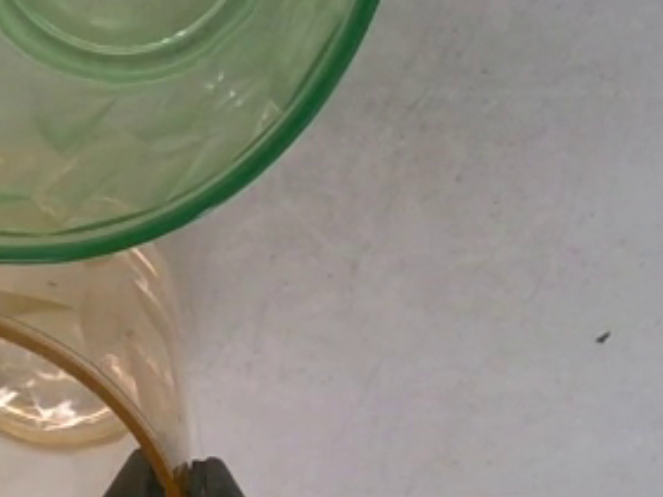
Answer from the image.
**Is the pale pink tray at pixel <566, 262> in excess of 47 cm from the lens?
Options: No | Yes**
No

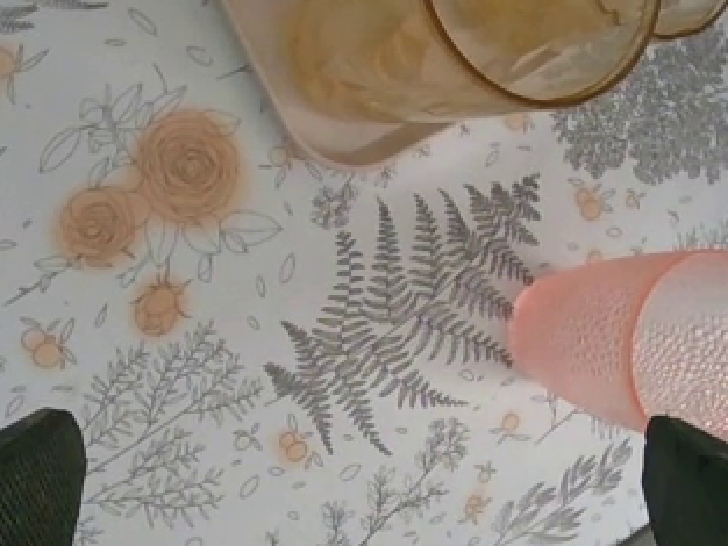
**Is the point at <238, 349> in excess of 48 cm from the lens?
Options: Yes | No**
No

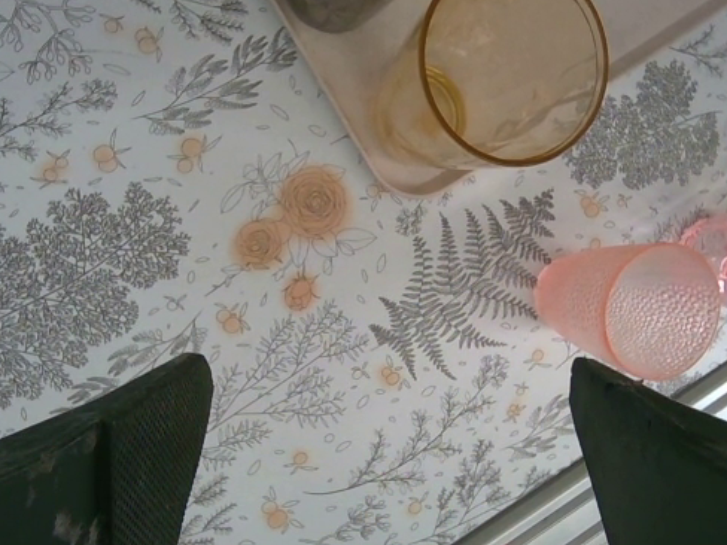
**Is the point at <495, 112> in excess of 20 cm from the lens?
Options: Yes | No**
Yes

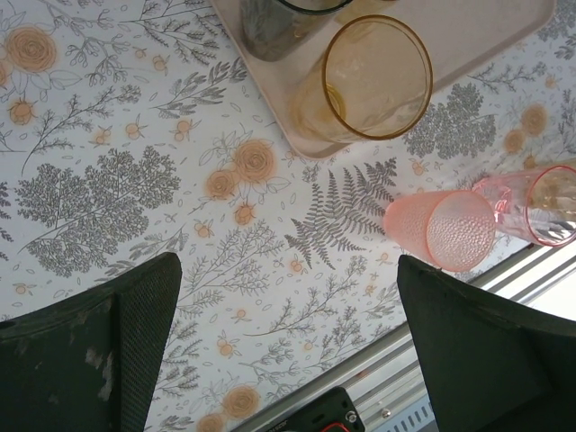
**Is the point at <539, 356> in excess of 13 cm from the lens?
Options: Yes | No**
No

